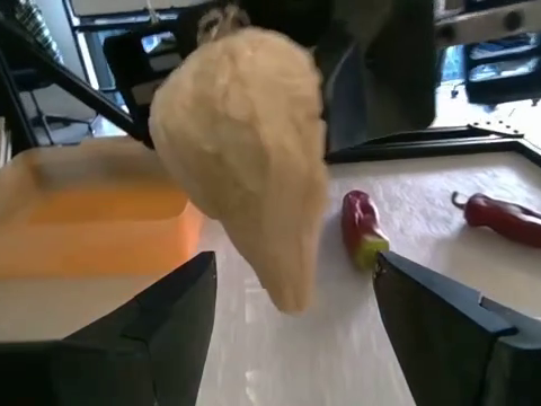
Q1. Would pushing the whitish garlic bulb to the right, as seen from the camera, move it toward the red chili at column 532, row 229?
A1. yes

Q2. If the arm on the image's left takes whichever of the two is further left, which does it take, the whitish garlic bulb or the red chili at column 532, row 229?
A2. the whitish garlic bulb

